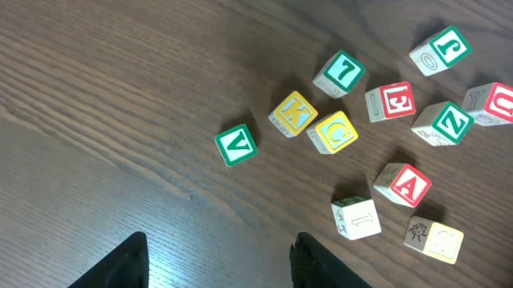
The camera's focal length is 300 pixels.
Need depth of the green-faced cube at x=442, y=124 from the camera.
A: 271 millimeters
B: 485 millimeters
C: 867 millimeters
Answer: A: 271 millimeters
how far do the fingers have to go forward to get to the yellow-faced cube at x=293, y=115
A: 41 millimeters
B: 87 millimeters
C: 184 millimeters
Answer: C: 184 millimeters
Left/right offset of the yellow-faced cube at x=293, y=115 with respect to the end effector?
A: 68 millimeters to the right
B: 68 millimeters to the left
Answer: A: 68 millimeters to the right
What direction, left or right, puts the gripper in line with the green-faced cube at x=442, y=124?
A: left
B: right
Answer: B: right
